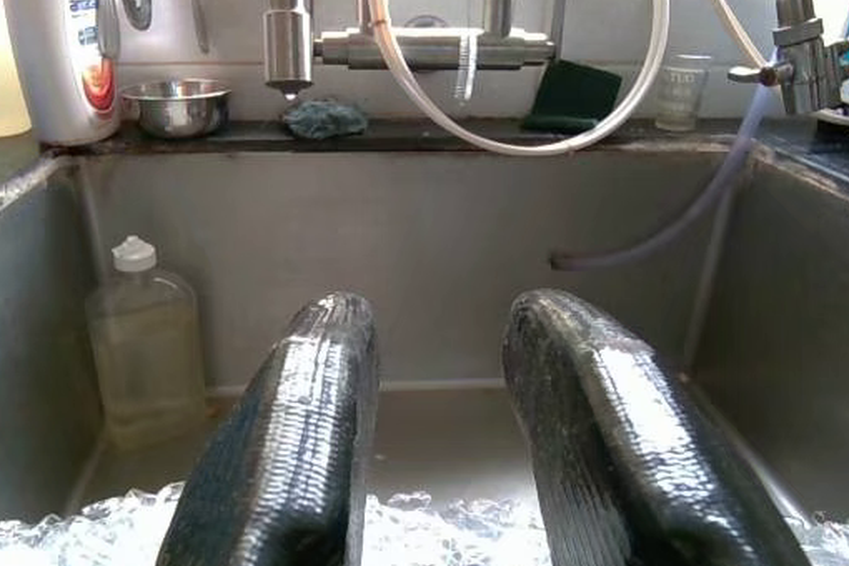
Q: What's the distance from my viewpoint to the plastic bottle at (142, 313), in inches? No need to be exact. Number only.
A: 19
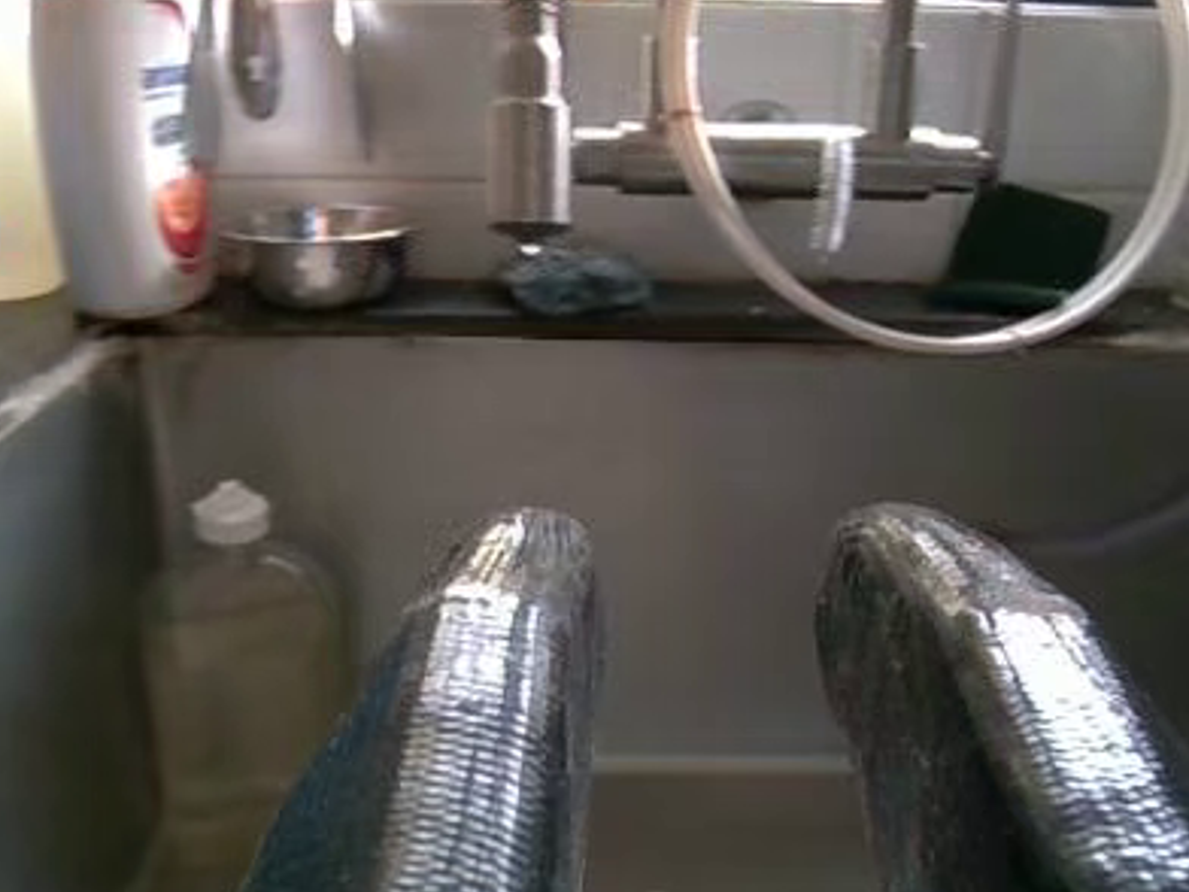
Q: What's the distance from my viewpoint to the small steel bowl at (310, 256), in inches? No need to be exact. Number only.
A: 20
